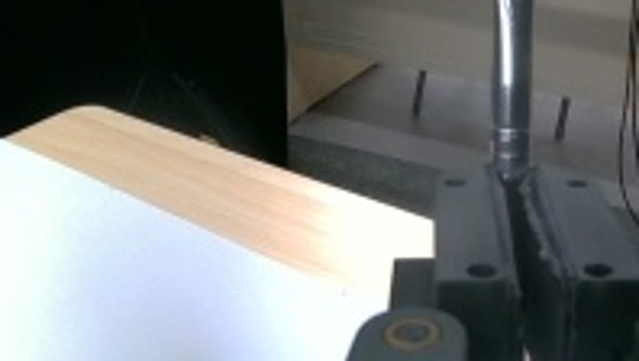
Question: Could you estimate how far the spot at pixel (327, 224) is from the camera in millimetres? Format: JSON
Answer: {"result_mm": 473}

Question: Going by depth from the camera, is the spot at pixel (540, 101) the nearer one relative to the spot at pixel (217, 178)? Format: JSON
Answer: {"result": false}

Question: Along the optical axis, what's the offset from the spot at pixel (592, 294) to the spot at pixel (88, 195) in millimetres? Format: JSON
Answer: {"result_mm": 430}

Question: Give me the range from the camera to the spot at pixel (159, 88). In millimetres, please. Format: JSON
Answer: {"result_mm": 1334}

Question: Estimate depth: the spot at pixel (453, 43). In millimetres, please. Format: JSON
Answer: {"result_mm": 1523}

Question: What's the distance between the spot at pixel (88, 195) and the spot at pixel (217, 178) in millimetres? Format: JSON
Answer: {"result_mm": 87}

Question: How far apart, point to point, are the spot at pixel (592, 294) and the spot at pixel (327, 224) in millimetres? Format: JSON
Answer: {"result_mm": 402}

